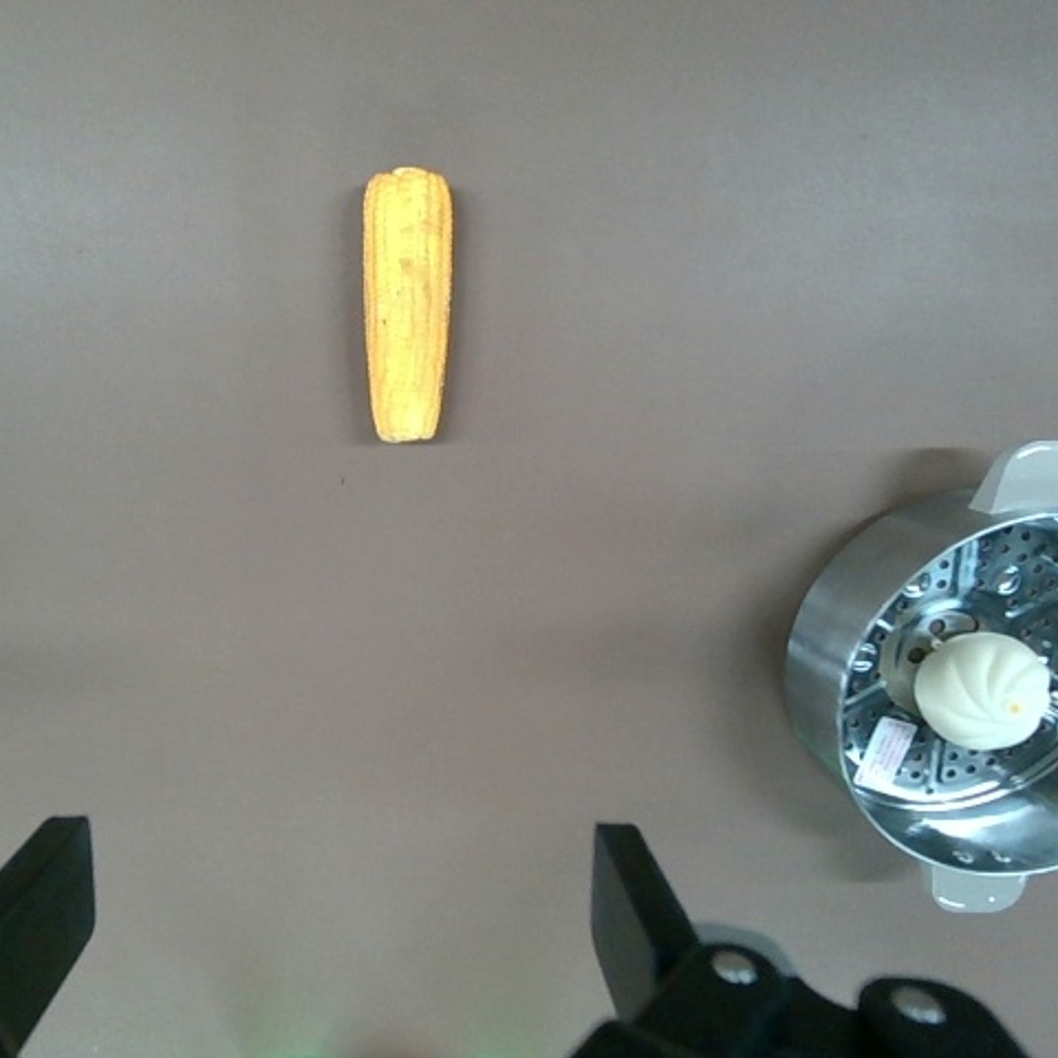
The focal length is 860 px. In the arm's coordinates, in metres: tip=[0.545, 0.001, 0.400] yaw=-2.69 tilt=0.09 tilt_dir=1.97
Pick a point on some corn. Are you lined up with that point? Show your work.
Corn: at (408, 199)
Spot straight below the gripper: (386, 495)
Error right in the picture ≈ 0.017 m
Error up in the picture ≈ 0.175 m
Picture right, in the arm's axes = (cos(yaw), sin(yaw)) = (cos(-2.69), sin(-2.69)) = (-0.900, -0.436)
Picture up, in the arm's axes = (-sin(yaw), cos(yaw)) = (0.436, -0.900)
Move = error right × picture right + error up × picture up = 0.017 × (-0.900, -0.436) + 0.175 × (0.436, -0.900) = (0.061, -0.165) m
New position = tip + move = (0.545, 0.001) + (0.061, -0.165) = (0.606, -0.164) m
Distance to move = √(0.061² + (-0.165)²) = 0.176 m
Lined up (within 0.02 m)? 0.176 ≥ 0.02, so no
